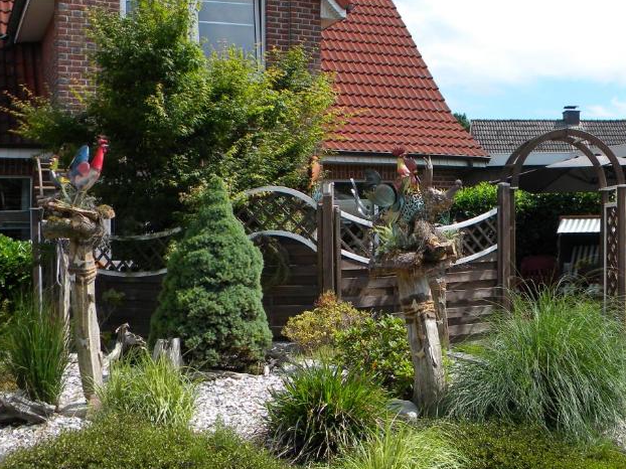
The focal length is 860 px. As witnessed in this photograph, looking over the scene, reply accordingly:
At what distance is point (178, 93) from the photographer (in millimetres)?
9779

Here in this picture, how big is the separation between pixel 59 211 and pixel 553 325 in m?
3.43

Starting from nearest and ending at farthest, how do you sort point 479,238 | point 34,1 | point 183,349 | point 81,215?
1. point 81,215
2. point 183,349
3. point 479,238
4. point 34,1

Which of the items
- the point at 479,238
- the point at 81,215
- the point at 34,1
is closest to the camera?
the point at 81,215

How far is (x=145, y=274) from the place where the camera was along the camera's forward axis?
29.5ft

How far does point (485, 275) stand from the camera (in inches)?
372

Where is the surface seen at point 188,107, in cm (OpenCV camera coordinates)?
(-136, -139, 960)

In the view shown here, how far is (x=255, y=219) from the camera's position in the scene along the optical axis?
8981mm

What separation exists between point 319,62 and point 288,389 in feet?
29.4

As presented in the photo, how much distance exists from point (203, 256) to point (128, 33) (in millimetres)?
3745

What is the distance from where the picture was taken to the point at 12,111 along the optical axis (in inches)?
480

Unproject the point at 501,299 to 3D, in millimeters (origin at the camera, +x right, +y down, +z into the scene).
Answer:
(2080, 715, 9295)

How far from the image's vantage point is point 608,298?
28.6ft

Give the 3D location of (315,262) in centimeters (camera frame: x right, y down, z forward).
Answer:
(3, 29, 878)

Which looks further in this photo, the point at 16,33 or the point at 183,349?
the point at 16,33

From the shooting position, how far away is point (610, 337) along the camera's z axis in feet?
18.7

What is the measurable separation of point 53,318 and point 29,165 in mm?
6792

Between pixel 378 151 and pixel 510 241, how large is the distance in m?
5.11

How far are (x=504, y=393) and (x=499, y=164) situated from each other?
11.4 metres

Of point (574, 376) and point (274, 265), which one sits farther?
point (274, 265)

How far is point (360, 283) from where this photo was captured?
8.77 meters

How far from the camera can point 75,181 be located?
6103 mm

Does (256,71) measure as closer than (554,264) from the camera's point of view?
Yes
